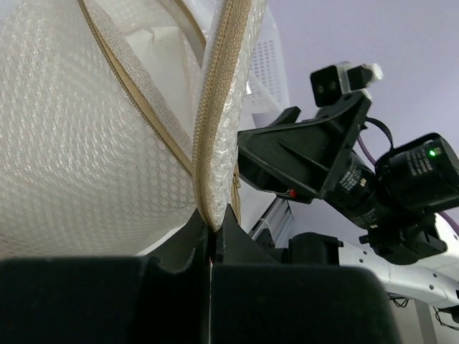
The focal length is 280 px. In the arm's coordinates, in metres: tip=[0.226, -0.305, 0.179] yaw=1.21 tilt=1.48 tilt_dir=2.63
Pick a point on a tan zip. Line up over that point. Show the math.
Tan zip: pixel (237, 10)
Where the gripper would land: (95, 234)
Error right in the picture ~ -0.077 m (measured parallel to the ground, though from here the point appears right of the landing spot)
Error up in the picture ~ 0.019 m
Picture right, in the arm's axes = (cos(yaw), sin(yaw)) = (cos(1.21), sin(1.21)) = (0.353, 0.936)
Picture up, in the arm's axes = (-sin(yaw), cos(yaw)) = (-0.936, 0.353)
Move = error right * picture right + error up * picture up = -0.077 * (0.353, 0.936) + 0.019 * (-0.936, 0.353) = (-0.045, -0.065) m
Target = tip + move = (0.226, -0.305) + (-0.045, -0.065) = (0.181, -0.370) m
Distance to move = sqrt((-0.045)**2 + (-0.065)**2) = 0.079 m
Lined up to begin with (within 0.02 m)? 0.079 >= 0.02, so no
